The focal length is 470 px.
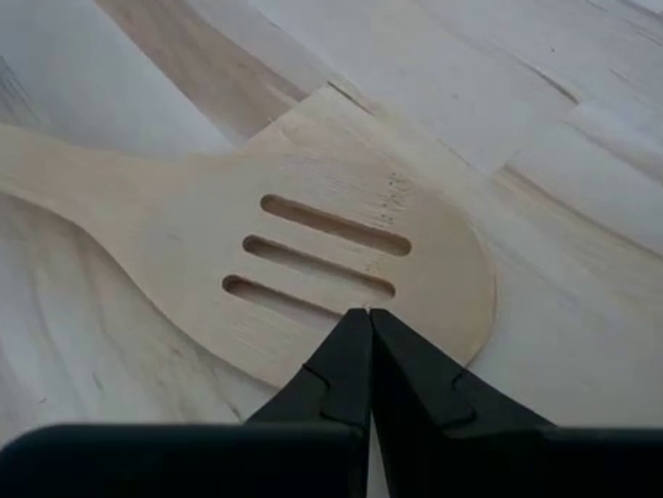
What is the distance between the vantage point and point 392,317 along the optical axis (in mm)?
98

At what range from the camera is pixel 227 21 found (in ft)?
0.485

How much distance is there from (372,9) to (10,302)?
0.127 m

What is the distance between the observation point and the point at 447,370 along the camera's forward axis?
0.241 feet

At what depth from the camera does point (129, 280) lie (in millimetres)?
113

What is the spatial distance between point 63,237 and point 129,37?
0.071 metres

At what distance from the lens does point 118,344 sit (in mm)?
106

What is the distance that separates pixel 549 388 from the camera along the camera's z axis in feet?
0.311

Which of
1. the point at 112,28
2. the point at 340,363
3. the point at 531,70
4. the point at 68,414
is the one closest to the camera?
the point at 340,363

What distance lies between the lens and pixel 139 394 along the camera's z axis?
102 mm

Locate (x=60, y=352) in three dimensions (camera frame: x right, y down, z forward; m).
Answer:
(-0.062, 0.023, 0.106)

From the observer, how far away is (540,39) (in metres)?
0.130

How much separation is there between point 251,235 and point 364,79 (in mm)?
54

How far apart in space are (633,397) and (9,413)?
12.9 centimetres

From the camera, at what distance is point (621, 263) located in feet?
0.325

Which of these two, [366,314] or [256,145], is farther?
[256,145]

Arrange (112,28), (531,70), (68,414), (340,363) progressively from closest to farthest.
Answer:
1. (340,363)
2. (68,414)
3. (531,70)
4. (112,28)

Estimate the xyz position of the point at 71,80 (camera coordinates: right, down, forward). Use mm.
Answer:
(-79, -51, 143)

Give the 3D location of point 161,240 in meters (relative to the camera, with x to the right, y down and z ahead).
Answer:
(-0.042, -0.002, 0.116)

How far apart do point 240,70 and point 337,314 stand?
0.079 meters

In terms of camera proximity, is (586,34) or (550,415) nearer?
(550,415)

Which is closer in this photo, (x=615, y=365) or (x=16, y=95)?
(x=615, y=365)
